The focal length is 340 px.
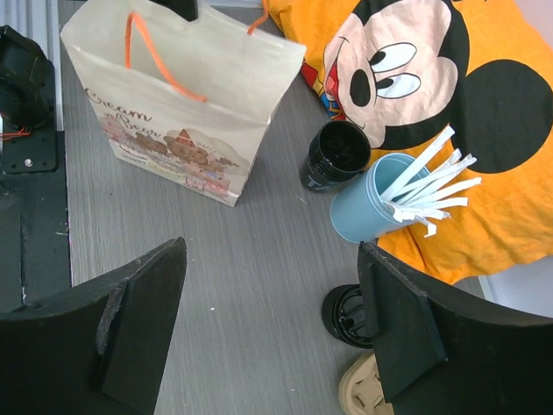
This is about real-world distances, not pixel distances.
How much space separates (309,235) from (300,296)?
105 millimetres

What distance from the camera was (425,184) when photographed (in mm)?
508

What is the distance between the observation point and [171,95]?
33.1 centimetres

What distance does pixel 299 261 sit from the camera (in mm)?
582

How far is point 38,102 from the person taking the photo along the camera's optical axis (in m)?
0.482

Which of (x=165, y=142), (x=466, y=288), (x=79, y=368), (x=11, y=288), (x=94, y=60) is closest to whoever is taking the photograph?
(x=79, y=368)

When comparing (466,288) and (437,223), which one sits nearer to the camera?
(437,223)

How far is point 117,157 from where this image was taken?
54.7 cm

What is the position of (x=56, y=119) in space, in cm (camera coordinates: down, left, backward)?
(-14.1, 35.5, -54.9)

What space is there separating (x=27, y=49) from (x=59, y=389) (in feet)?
1.689

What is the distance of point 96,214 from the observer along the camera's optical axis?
523mm

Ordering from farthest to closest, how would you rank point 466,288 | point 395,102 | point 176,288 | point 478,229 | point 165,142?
point 466,288 → point 395,102 → point 478,229 → point 165,142 → point 176,288

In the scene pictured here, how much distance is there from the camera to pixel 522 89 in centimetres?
45.7

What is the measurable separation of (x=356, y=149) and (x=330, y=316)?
26.4 cm

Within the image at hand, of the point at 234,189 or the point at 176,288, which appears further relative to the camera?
the point at 234,189

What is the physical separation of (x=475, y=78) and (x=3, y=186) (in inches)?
27.41

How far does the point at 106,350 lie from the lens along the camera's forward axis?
8.1 centimetres

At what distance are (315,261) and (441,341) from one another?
0.520 m

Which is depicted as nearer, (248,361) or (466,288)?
(248,361)

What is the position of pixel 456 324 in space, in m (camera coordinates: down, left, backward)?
(0.023, -0.036, -0.068)

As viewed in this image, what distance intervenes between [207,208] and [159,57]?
24.7cm

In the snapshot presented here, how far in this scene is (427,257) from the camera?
1.984ft

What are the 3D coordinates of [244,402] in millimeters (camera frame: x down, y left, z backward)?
(284, 46, -498)
